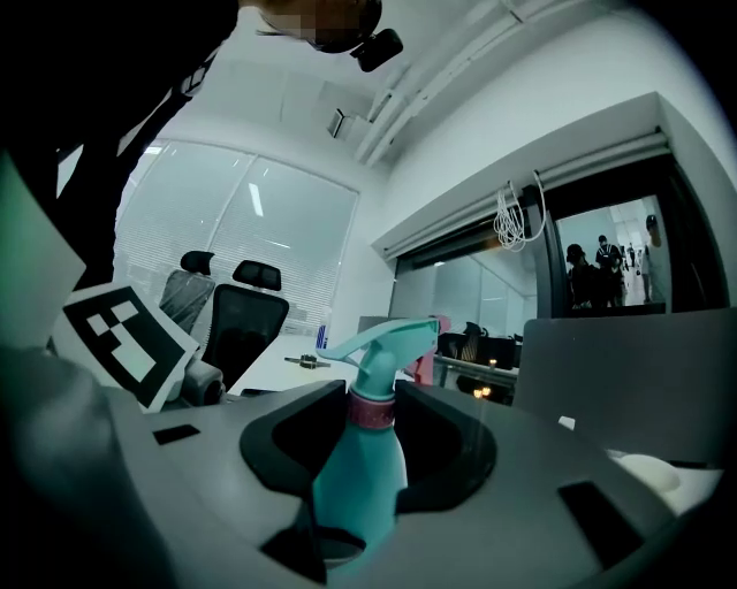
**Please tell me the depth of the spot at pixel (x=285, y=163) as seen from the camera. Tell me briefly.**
Looking through the camera, the spot at pixel (x=285, y=163) is about 56.3 inches away.

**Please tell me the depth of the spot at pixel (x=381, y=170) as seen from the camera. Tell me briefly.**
Looking through the camera, the spot at pixel (x=381, y=170) is about 74.4 inches away.

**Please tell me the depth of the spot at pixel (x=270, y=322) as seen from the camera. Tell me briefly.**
Looking through the camera, the spot at pixel (x=270, y=322) is about 44.2 inches away.

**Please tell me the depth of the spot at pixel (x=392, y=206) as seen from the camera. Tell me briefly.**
Looking through the camera, the spot at pixel (x=392, y=206) is about 60.6 inches away.

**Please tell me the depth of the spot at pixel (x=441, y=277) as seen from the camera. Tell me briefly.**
Looking through the camera, the spot at pixel (x=441, y=277) is about 58.8 inches away.

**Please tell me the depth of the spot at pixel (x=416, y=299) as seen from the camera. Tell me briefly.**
Looking through the camera, the spot at pixel (x=416, y=299) is about 65.2 inches away.

